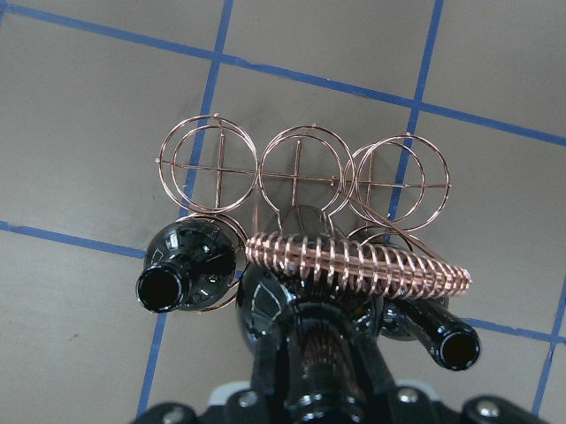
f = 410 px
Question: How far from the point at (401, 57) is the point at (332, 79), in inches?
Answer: Roughly 3.2 inches.

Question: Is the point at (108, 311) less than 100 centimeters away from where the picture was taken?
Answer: Yes.

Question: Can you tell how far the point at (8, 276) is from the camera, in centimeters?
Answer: Roughly 46.2 centimeters.

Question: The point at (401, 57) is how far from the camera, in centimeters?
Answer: Roughly 46.8 centimeters.

